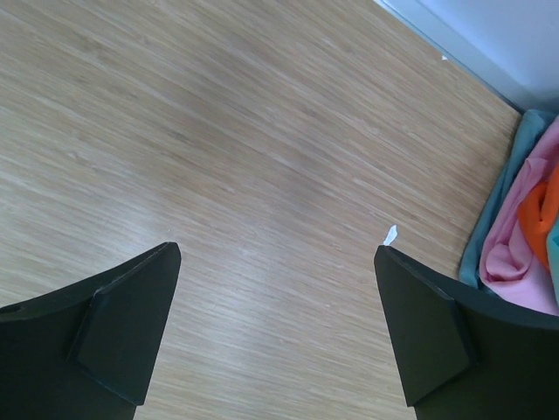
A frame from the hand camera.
Q: Taking the white scrap located at (393, 232) as reference, does the turquoise cloth located at (534, 122) lie to the right or left of it in the picture? Answer in JSON.
A: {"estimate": "right"}
Q: To bring the turquoise cloth located at (534, 122) over to the white scrap located at (393, 232), does the robot need to move it down or up in the image? Answer in JSON.
A: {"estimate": "down"}
Q: fingertips short of the white scrap located at (393, 232) after moving the gripper 10 in forward? Answer in JSON.
A: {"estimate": false}
Q: Is advancing the gripper 6 in enough to take its fingertips past the turquoise cloth located at (534, 122)? Answer in JSON.
A: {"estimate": false}
